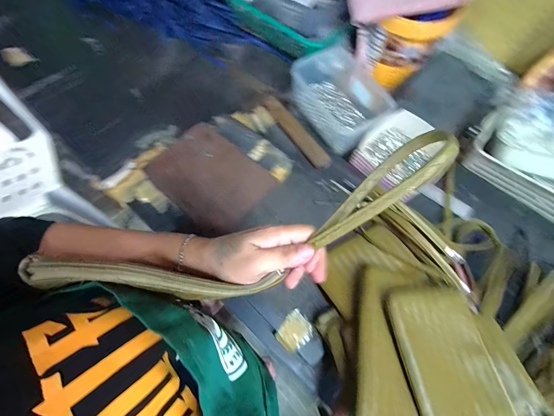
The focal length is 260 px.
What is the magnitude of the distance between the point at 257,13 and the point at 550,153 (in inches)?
27.21

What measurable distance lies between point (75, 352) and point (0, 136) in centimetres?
133.8

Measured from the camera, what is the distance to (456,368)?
0.990ft

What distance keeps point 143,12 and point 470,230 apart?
86.7cm

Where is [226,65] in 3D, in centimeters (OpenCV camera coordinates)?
(-12.0, -33.9, 62.9)

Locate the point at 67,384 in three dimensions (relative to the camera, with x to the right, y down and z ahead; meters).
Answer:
(-0.120, 0.101, 0.151)

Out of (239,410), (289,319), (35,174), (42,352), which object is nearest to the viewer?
(42,352)

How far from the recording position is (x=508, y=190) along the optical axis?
49.6cm

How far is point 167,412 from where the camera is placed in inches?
7.44

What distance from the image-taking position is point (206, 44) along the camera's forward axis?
0.642m

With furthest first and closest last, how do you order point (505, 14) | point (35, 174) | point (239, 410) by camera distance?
point (35, 174)
point (505, 14)
point (239, 410)

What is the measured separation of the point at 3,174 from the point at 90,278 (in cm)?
118.7

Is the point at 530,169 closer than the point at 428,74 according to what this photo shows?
Yes

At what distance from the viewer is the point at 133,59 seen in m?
0.613

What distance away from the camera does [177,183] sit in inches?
16.65

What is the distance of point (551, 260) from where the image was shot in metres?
0.450

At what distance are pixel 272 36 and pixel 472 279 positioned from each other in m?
0.669

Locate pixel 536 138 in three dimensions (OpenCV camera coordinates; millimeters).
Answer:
(469, -125, 478)

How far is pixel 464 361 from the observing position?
0.998ft

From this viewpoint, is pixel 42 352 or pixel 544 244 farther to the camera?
pixel 544 244

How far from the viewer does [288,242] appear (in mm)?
232

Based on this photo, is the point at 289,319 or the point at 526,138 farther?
the point at 526,138

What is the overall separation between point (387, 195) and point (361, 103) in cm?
46.9
